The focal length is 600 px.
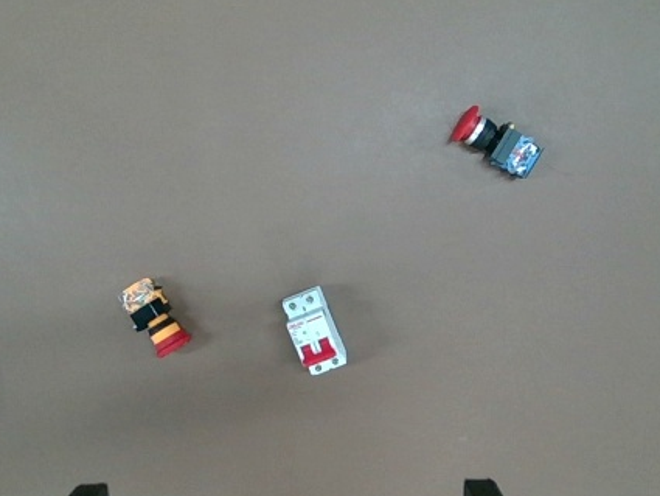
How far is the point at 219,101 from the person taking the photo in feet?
1.95

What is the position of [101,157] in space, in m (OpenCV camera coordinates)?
(-0.228, -0.090, 0.602)

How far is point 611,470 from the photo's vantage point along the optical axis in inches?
24.09

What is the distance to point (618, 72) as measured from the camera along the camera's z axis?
57.6cm

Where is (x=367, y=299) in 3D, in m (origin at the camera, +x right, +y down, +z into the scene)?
(0.037, 0.052, 0.605)

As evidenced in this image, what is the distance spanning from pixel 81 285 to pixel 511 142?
447mm

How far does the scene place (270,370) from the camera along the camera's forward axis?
0.61 meters

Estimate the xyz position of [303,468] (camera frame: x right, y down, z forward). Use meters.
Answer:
(-0.028, 0.233, 0.624)

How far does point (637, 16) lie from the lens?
57.1 cm

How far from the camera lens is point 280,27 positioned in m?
0.58

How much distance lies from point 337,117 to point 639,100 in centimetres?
28.8

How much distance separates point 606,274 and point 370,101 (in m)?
0.29

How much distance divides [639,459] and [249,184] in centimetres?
48.8

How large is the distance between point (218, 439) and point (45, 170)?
327mm

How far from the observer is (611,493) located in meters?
0.61

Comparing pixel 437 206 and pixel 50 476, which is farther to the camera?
pixel 50 476

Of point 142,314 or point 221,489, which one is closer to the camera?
point 142,314

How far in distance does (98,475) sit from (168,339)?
185mm

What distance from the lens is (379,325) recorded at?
0.61 meters

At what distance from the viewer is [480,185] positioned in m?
0.59
